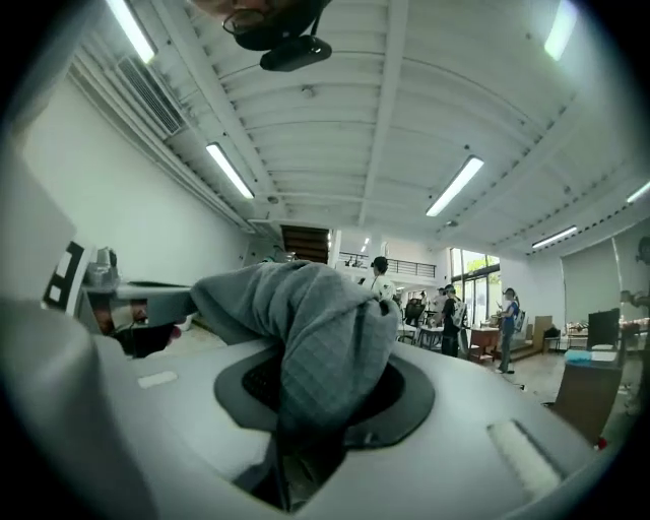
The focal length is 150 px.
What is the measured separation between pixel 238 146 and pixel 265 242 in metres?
3.109

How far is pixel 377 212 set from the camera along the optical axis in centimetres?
286.2

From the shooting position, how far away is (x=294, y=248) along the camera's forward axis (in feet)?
13.283

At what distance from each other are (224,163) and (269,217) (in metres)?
1.863

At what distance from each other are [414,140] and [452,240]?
255.9 centimetres

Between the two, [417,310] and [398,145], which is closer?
[398,145]

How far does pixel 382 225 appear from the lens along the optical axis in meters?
3.088

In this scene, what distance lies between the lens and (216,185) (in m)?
2.535

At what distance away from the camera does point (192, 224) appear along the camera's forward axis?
2.430 meters

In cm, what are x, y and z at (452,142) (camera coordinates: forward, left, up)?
(116.4, -136.2, 125.6)

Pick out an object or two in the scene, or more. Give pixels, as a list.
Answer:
- cloth (315, 326)

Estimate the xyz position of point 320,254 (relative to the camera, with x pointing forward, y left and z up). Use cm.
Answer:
(406.0, 21.0, 6.8)

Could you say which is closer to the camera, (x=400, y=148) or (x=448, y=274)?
(x=400, y=148)

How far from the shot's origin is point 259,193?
8.154 ft

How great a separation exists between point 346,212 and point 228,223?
2.938 metres

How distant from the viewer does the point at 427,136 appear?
1218mm

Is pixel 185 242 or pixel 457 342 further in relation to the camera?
pixel 185 242

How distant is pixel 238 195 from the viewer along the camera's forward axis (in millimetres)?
2831
